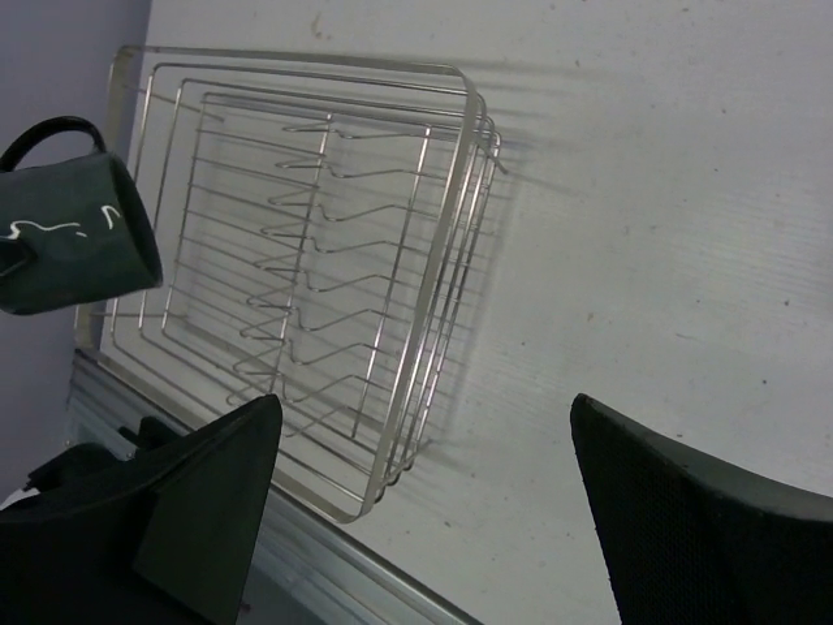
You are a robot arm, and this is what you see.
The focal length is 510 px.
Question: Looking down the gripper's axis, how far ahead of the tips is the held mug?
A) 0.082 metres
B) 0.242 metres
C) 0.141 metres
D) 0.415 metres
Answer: C

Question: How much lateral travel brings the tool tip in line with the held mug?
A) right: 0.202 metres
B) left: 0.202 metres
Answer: B

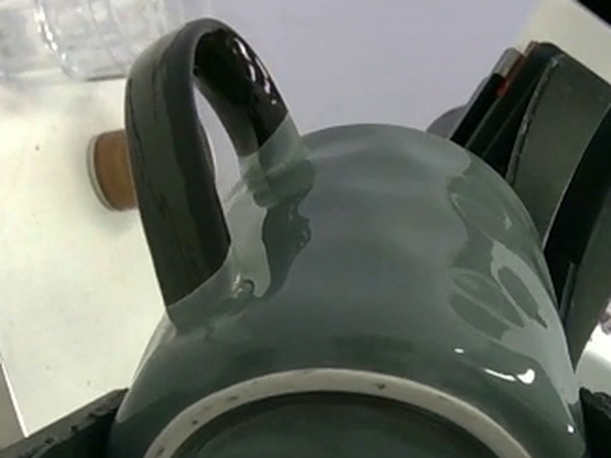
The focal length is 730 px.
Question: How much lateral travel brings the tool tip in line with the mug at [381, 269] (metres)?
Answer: Right: 0.006 metres

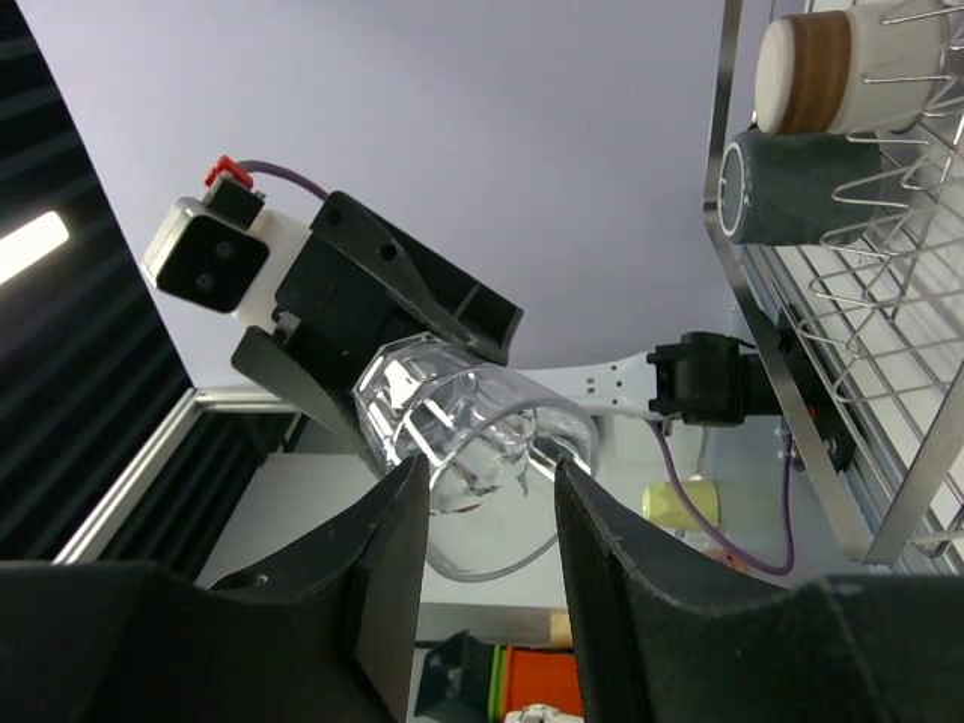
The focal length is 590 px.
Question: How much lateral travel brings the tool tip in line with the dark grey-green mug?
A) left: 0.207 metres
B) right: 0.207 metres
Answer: B

